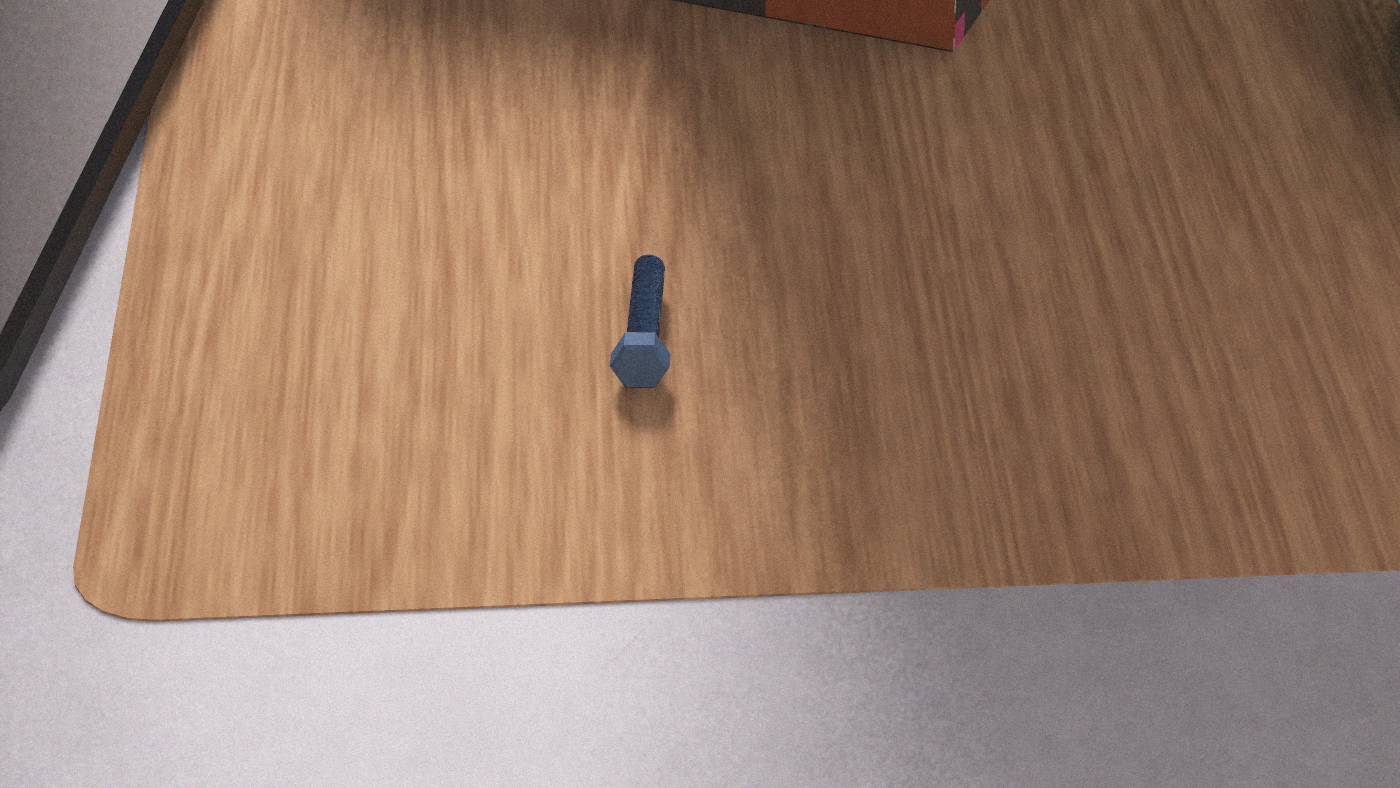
Operator: Please report the distance between the lens and the bolt seen at x=641, y=337. (in inches)
Robot: 19.6
Operator: Please report the distance between the lens and pixel x=198, y=244. (in inches)
Robot: 21.1
Operator: Please report the distance between the lens and pixel x=746, y=85. (in inches)
Robot: 22.7
